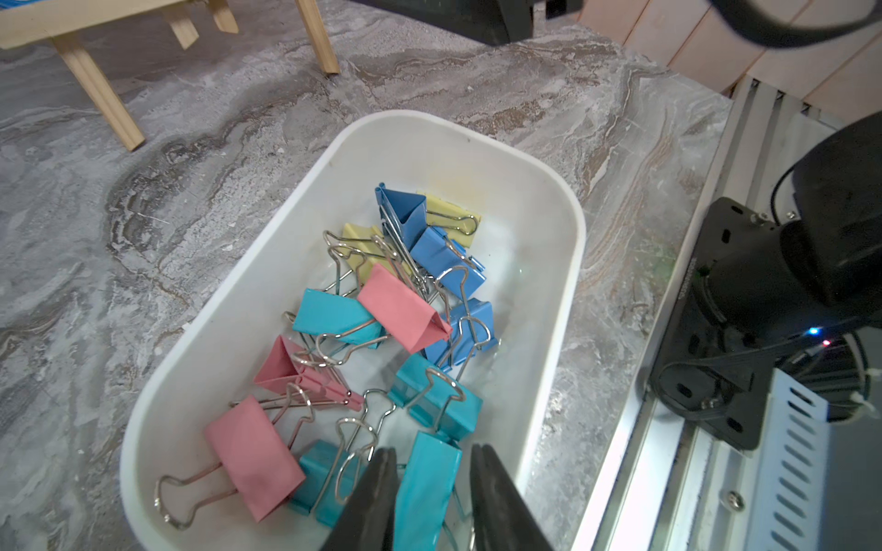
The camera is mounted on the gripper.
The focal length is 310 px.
- For the teal clip at pixel <424, 481>, what's the left/right correction for the gripper?
- left by 0.004 m
- what in-plane offset gets the end effector aligned with the storage box at pixel <430, 128> in the wrist cam view
- left by 0.002 m, up by 0.080 m
- How far apart are the fingertips and the binder clips at pixel <404, 310>?
- roughly 0.082 m
- My hand camera: how far up or down to the teal clip at pixel <424, 481> from my aim?
- down by 0.048 m
- What's the depth to the teal clip at pixel <424, 481>?
- roughly 0.137 m
- Where along the depth axis is the storage box at pixel <430, 128>, counting from the camera?
- roughly 0.212 m
